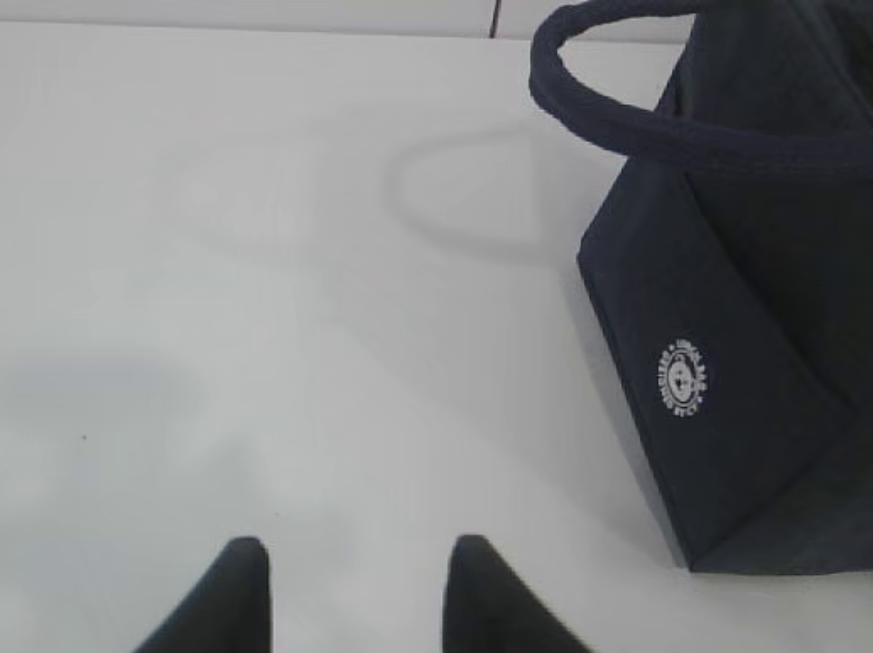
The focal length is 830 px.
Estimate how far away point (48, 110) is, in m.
0.451
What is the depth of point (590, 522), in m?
0.301
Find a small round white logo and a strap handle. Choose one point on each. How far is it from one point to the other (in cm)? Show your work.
Small round white logo: at (683, 372), depth ≈ 27.8 cm
Strap handle: at (618, 127), depth ≈ 22.9 cm
Gap across the image ≈ 7.7 cm
Depth gap = 27.8 − 22.9 = 4.9 cm
Straight-line distance = √(gap across the image² + depth gap²) = √(7.7² + 4.9²) = 9.1 cm
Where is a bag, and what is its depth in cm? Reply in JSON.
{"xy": [732, 253], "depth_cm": 25.0}
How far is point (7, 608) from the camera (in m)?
0.277
